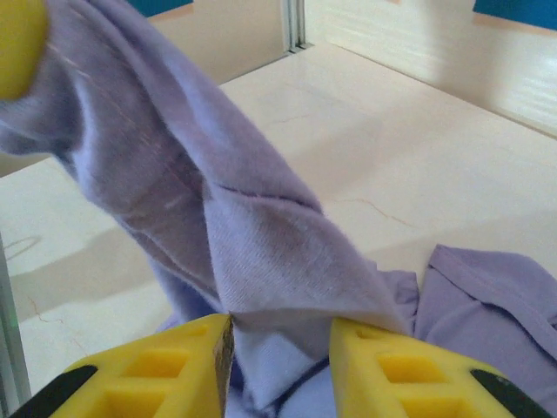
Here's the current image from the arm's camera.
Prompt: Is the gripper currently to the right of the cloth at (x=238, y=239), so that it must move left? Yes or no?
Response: Yes

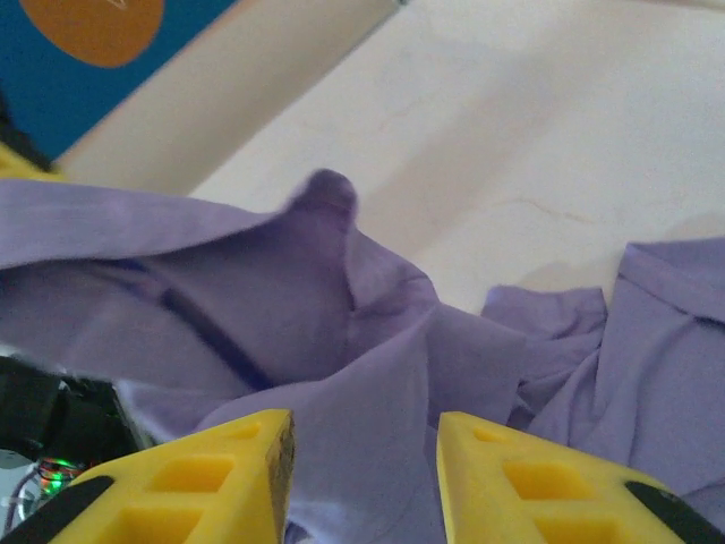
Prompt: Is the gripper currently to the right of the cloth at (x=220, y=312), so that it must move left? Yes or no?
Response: Yes

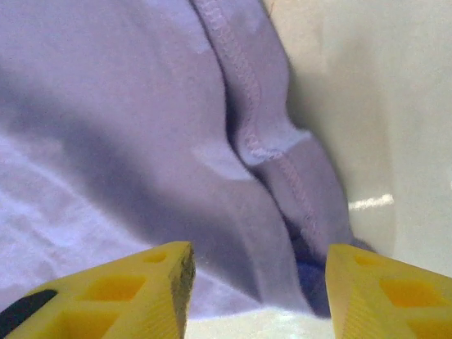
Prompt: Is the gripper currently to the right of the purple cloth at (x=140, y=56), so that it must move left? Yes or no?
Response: Yes

